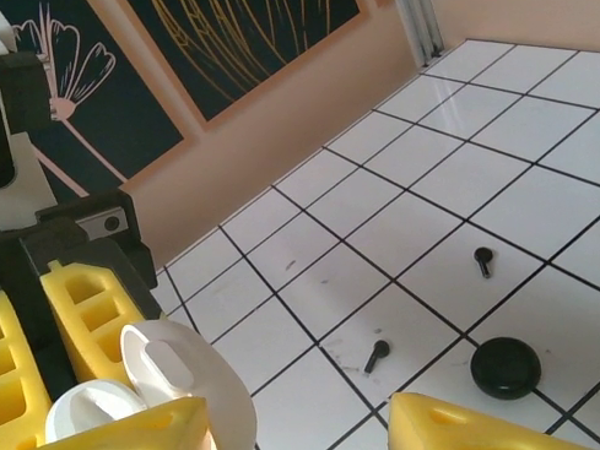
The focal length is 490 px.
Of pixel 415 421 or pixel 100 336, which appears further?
pixel 100 336

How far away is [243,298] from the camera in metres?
0.58

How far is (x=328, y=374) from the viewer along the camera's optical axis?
1.459ft

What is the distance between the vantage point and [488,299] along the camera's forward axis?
16.78 inches

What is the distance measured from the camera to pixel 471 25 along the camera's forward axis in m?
0.77

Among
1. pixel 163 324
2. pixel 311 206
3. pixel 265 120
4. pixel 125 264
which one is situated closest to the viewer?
pixel 163 324

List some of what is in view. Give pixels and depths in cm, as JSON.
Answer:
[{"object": "tiles", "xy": [585, 130], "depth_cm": 52.5}, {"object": "black earbud", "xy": [482, 261], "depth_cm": 45.0}]

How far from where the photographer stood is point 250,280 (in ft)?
1.95

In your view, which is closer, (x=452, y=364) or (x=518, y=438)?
(x=518, y=438)

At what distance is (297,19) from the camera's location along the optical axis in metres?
0.75

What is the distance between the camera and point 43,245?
15.3 centimetres

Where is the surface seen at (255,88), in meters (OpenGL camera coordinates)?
(-0.069, 0.210, -0.756)

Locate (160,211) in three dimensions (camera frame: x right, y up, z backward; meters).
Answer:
(-0.218, 0.021, -0.752)

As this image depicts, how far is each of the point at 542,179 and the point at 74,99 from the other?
0.58m

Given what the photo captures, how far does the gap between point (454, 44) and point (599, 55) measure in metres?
0.27

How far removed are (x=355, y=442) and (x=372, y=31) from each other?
661 mm

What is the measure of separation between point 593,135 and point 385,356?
0.33 metres

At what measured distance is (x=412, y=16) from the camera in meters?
0.82
